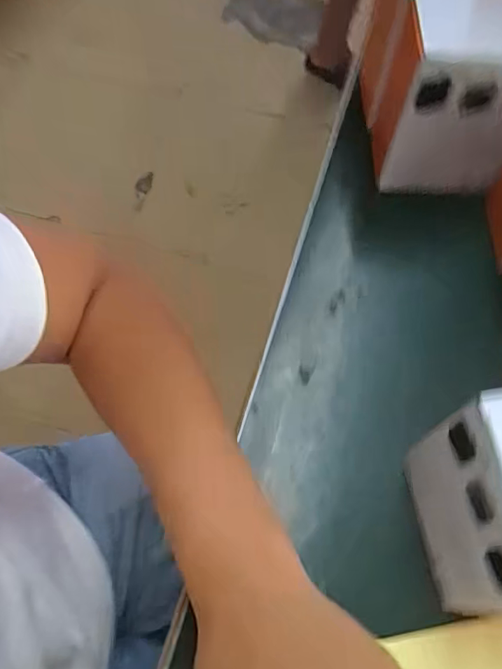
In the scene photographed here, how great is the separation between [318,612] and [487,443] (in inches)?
4.39

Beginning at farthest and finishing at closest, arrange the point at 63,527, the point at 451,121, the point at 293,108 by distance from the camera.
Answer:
the point at 293,108 > the point at 63,527 > the point at 451,121

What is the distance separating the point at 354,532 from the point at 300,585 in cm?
9.1

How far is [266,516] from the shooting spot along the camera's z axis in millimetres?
253

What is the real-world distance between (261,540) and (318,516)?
0.260 feet

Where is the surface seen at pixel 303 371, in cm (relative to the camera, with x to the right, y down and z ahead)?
(3.8, 2.8, 35.3)

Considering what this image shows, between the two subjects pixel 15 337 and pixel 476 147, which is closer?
pixel 15 337

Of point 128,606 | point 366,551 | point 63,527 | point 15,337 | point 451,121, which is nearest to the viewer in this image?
point 15,337

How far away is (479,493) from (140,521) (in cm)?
32.3

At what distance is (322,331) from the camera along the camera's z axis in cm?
36.8

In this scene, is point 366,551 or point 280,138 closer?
point 366,551

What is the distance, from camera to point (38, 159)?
187.8 cm

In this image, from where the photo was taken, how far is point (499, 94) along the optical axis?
0.347m

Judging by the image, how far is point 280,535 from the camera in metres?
0.244

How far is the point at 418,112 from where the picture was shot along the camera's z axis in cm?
36.1

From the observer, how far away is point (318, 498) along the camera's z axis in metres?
0.316

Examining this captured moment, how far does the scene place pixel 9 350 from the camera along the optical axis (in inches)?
10.47

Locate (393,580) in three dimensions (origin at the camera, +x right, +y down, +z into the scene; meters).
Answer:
(0.090, 0.155, 0.293)

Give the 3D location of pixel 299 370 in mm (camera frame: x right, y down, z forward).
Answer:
(35, 27, 353)

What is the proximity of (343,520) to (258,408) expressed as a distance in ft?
0.307

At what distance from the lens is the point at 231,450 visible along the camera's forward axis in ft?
0.901

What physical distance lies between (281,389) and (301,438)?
0.036 meters

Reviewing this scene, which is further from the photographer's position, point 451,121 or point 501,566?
point 451,121
